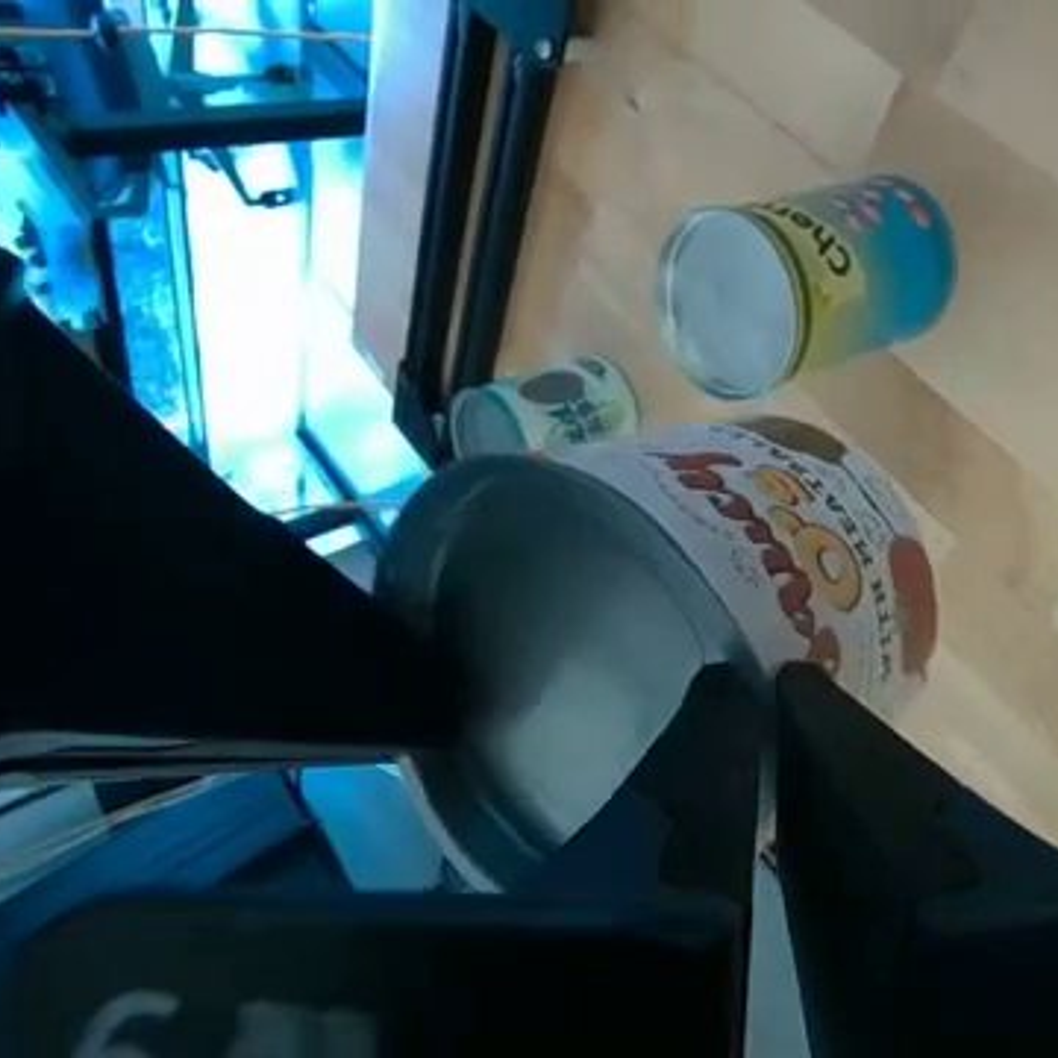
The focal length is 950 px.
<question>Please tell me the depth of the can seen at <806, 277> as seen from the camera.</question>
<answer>320 mm</answer>
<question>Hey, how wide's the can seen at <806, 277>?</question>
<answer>61 mm</answer>
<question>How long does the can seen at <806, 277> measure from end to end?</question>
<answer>117 mm</answer>
